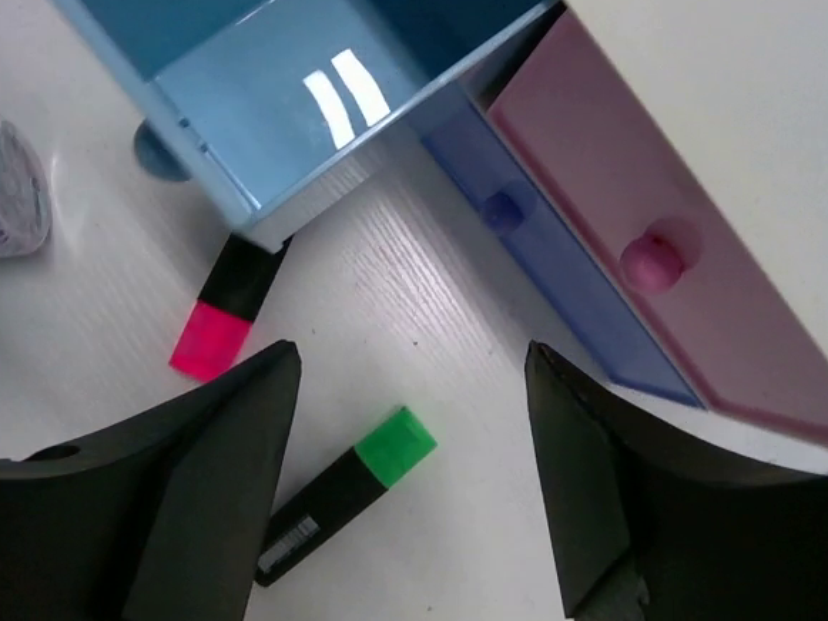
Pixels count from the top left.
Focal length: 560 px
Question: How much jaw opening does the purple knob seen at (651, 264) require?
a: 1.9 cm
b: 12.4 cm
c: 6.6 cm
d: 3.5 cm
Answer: a: 1.9 cm

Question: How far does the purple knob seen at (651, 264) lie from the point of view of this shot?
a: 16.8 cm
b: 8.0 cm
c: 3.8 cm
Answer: a: 16.8 cm

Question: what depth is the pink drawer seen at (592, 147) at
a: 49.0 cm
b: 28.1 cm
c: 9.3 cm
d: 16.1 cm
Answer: d: 16.1 cm

